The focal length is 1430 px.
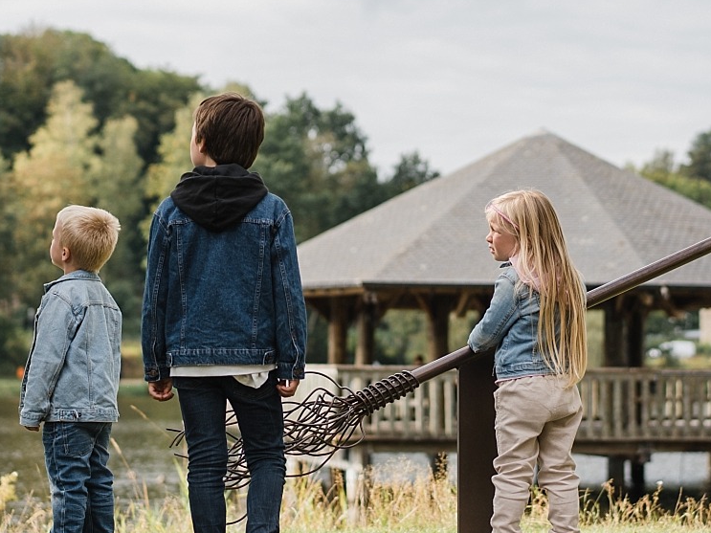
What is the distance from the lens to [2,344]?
172 ft

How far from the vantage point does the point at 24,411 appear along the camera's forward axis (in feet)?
16.9

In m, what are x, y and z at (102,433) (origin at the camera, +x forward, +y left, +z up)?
(5.44, 0.95, -0.63)

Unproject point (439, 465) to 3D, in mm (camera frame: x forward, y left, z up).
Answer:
(13872, -809, -1906)

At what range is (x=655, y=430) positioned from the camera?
17699 millimetres

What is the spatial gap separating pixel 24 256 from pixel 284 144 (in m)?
11.5

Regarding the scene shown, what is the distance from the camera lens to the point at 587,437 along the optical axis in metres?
17.6

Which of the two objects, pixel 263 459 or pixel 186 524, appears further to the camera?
pixel 186 524

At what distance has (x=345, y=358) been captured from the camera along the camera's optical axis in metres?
22.6

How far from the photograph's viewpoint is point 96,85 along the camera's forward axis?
6828cm

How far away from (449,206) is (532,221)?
1635cm

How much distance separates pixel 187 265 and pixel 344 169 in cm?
5926

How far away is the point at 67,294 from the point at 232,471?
0.89 metres

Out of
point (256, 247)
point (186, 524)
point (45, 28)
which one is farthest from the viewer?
point (45, 28)

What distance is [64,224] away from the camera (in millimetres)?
5301

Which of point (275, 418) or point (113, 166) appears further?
point (113, 166)

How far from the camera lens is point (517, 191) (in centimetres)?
511

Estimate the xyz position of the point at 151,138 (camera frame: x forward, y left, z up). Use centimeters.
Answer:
(6849, 974, 613)

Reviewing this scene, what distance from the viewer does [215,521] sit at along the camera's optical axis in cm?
463

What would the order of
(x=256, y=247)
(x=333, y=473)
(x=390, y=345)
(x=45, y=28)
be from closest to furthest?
(x=256, y=247)
(x=333, y=473)
(x=390, y=345)
(x=45, y=28)

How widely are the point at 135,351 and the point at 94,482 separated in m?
50.3

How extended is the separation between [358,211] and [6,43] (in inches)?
793

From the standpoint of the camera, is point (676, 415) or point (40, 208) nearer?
point (676, 415)
